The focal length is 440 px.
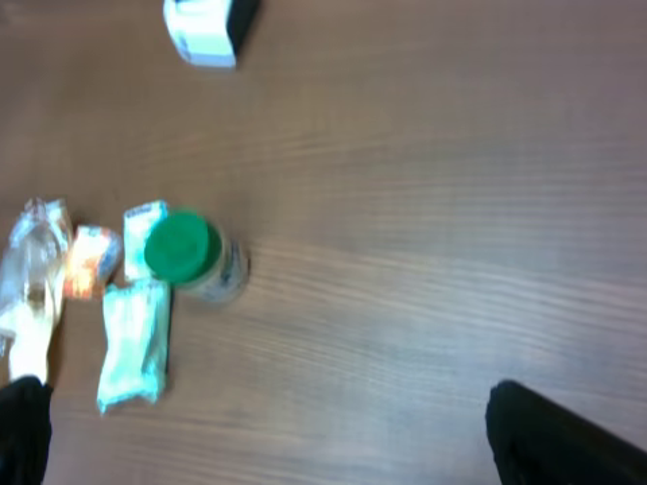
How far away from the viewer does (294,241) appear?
16.87 inches

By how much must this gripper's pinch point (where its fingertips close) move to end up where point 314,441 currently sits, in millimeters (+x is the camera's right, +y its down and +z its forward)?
(2, 131, 270)

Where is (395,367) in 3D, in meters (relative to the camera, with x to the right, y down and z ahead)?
(0.058, 0.102, 0.367)

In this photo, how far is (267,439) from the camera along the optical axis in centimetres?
37.4

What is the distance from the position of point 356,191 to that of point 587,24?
25.6 cm

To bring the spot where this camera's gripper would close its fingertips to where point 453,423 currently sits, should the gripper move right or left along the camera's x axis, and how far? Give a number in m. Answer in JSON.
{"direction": "right", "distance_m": 0.107}

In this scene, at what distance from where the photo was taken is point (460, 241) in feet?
1.265

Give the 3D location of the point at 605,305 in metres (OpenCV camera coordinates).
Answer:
(0.207, 0.046, 0.343)

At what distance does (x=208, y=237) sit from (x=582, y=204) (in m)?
0.304

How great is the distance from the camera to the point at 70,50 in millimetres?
642

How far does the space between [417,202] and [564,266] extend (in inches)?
4.94

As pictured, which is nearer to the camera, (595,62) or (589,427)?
(589,427)

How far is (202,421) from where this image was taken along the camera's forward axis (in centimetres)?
39.4

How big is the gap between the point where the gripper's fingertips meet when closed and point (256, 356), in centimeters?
31.9

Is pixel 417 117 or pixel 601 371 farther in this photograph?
pixel 417 117

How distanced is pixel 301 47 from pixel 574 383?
1.395 feet

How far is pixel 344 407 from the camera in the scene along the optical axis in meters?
0.367

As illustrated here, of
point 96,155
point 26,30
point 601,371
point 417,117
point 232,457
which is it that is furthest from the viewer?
point 26,30

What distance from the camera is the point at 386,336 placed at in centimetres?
37.6

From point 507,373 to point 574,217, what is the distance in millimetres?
136

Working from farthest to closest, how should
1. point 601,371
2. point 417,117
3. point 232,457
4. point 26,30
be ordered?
point 26,30 > point 417,117 > point 232,457 > point 601,371

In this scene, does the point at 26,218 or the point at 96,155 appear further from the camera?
the point at 96,155

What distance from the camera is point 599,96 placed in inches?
15.55

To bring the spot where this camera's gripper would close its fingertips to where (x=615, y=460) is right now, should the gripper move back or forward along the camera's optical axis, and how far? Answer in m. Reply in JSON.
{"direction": "back", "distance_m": 0.028}

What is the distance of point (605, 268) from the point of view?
350 mm

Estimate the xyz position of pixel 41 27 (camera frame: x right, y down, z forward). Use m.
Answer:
(-0.478, -0.365, 0.689)

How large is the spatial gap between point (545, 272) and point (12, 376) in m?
0.528
